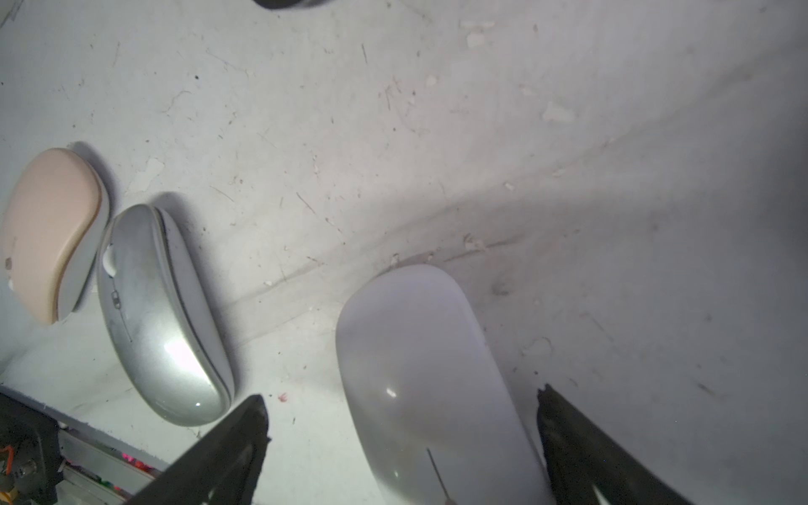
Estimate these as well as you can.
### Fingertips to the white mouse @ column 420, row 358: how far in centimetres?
2.0 cm

